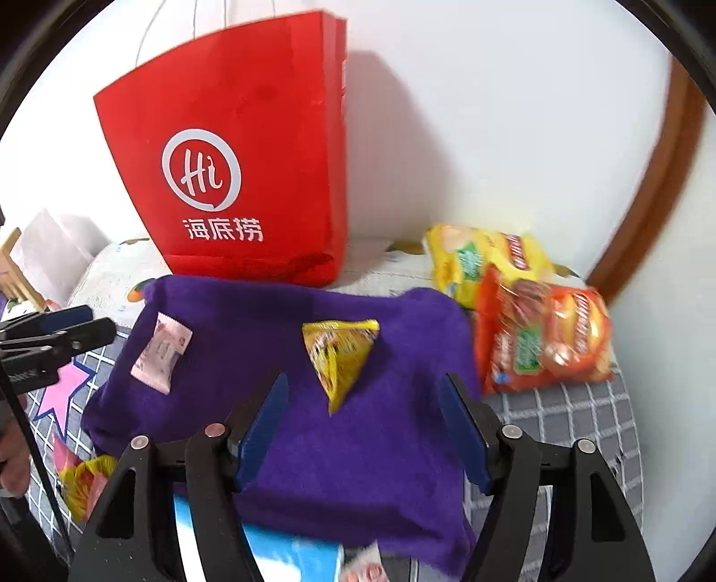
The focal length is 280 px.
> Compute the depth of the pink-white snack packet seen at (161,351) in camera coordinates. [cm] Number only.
22
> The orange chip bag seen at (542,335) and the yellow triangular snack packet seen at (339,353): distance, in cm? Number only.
18
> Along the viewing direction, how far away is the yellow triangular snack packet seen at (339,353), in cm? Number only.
20
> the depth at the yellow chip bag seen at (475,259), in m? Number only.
0.27
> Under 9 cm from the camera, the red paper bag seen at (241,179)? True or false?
False
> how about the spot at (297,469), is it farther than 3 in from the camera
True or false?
True
